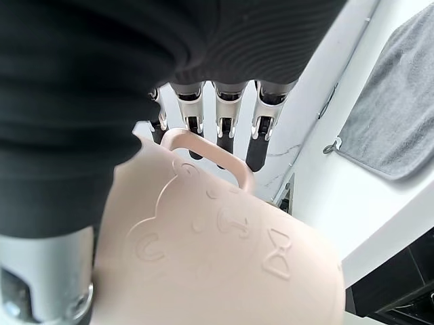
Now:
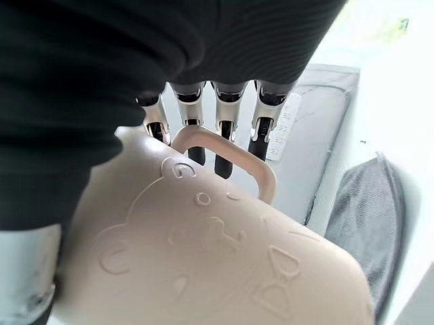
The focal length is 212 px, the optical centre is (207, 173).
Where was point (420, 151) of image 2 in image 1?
out of view
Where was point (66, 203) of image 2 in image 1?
on the gripper
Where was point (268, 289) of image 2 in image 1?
moved
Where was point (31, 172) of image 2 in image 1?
on the gripper
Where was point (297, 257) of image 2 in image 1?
moved
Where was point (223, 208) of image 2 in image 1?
moved
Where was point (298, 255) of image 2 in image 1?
moved
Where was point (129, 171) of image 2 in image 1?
moved
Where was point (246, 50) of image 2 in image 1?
on the gripper
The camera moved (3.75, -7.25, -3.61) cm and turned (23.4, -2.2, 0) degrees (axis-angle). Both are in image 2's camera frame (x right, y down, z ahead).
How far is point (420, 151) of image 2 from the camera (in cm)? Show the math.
Same point in image 1: out of view, so can't triangulate
Estimated depth ≈ 21.1 cm
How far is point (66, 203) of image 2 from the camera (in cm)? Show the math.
Same point in image 1: it moves with the camera, so can't triangulate
Estimated depth ≈ 5.5 cm
